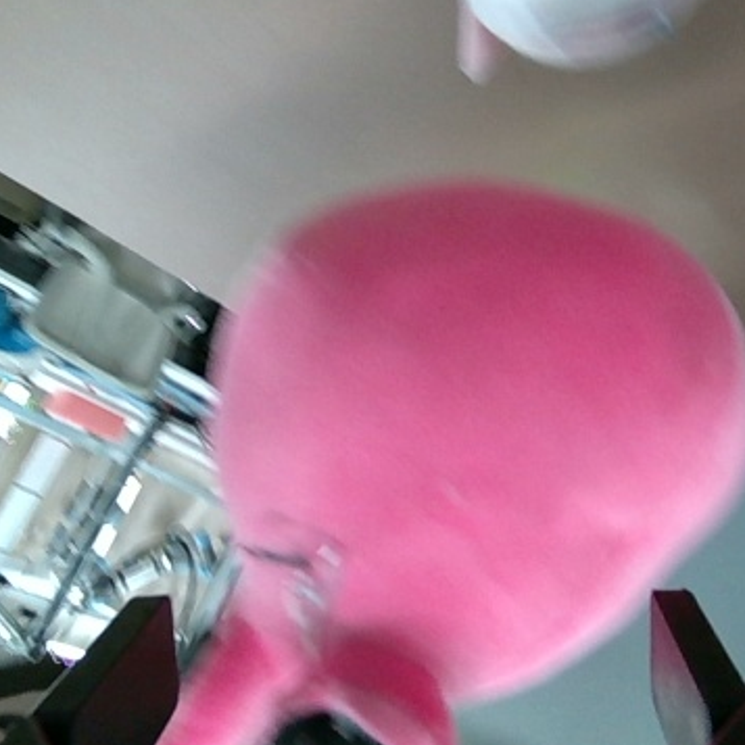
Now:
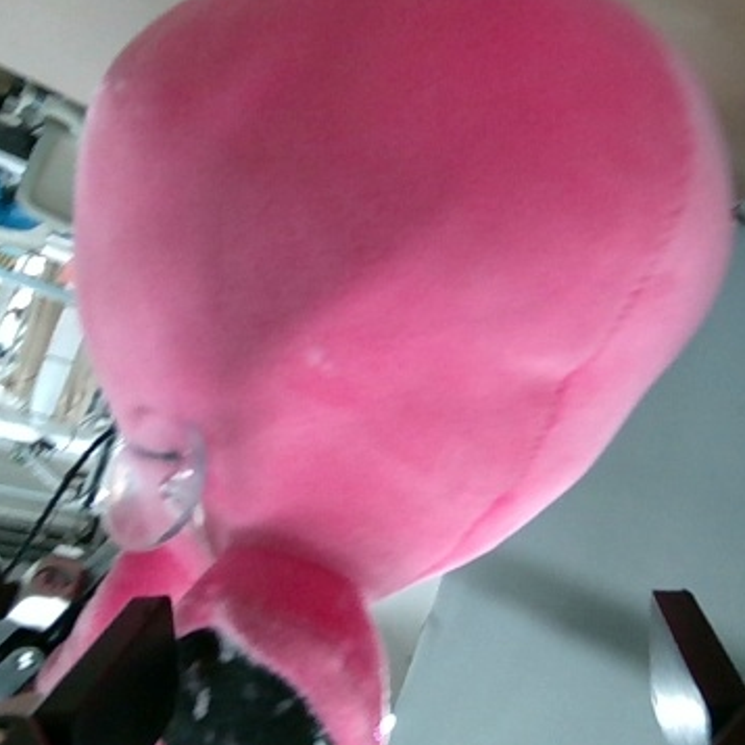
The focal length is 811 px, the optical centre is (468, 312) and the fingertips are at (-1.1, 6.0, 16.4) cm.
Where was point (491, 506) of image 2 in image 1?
[554, 629]
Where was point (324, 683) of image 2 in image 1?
out of view
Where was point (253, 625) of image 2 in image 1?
[363, 704]
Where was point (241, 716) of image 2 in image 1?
out of view
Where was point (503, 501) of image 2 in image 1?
[564, 626]
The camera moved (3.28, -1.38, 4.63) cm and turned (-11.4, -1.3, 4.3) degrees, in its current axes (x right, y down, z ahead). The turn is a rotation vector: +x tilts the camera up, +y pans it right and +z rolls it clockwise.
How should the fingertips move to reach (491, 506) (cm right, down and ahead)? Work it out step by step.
Match in image 1: (554, 629)
Lens distortion: small
With the camera's turn undone = (554, 629) rotated by (11.4, 1.3, -4.3) degrees = (584, 448)
Disparity in x = 584 − 491 = 93 px
Pixels from centre = 584 − 468 = 116 px
Depth = (focal length × move right − pixels from centre × move ahead) / disparity = (811 × 3.28 − 116 × 4.63) / 93 = (2660.08 − 537.08) / 93 = 2123 / 93 = 22.8 cm
Right of the camera = (x − centre x) × depth / focal length = (491 − 468) × 22.8 / 811 = 0.6 cm
Down from the camera = (y − centre y) × depth / focal length = (506 − 312) × 22.8 / 811 = 5.5 cm
From the fingertips = (right, down, depth) − fingertips = (0.6, 5.5, 22.8) − (-1.1, 6.0, 16.4) = (1.7, -0.5, 6.4) cm
Between the fingers? no
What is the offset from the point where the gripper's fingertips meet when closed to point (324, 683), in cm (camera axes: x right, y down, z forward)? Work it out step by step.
Match in image 1: out of view, so can't triangulate
Estimated depth ≈ 18.5 cm
Right of the camera = (x − centre x) × depth / focal length = (324 − 468) × 18.5 / 811 = -3.3 cm
Down from the camera = (y − centre y) × depth / focal length = (683 − 312) × 18.5 / 811 = 8.5 cm
From the fingertips = (right, down, depth) − fingertips = (-3.3, 8.5, 18.5) − (-1.1, 6.0, 16.4) = (-2.2, 2.5, 2.1) cm
Between the fingers? no
